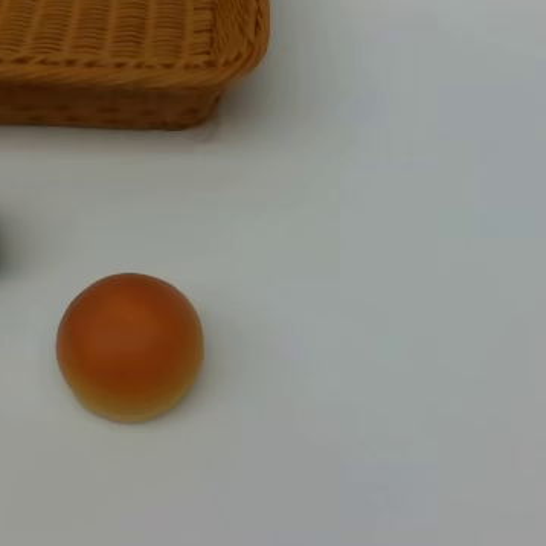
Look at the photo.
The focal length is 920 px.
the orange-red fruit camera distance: 0.393 m
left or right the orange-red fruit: Left
